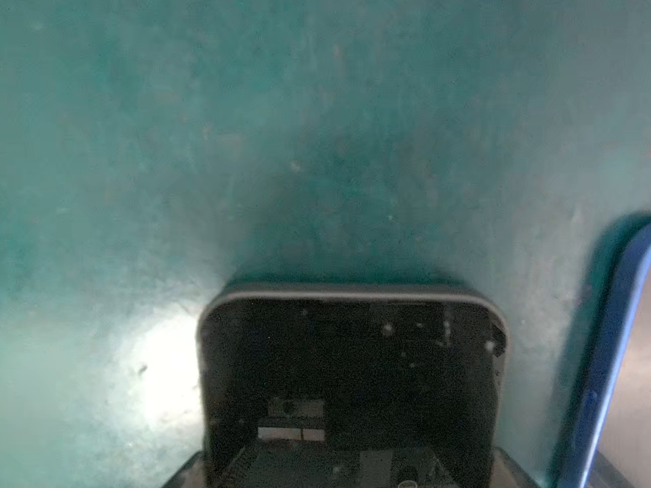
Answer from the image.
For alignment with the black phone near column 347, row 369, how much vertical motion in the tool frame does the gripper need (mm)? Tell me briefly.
Estimate: 32 mm up.
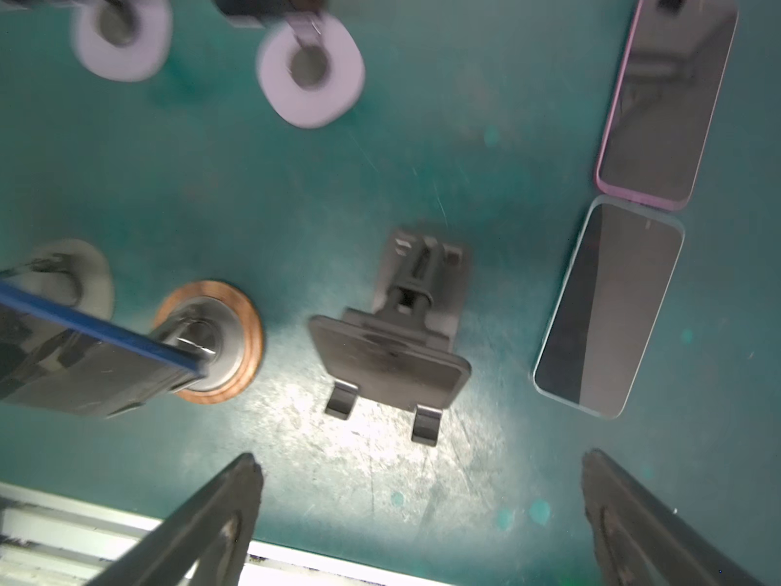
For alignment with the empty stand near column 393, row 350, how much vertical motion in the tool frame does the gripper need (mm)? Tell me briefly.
Estimate: 6 mm up.
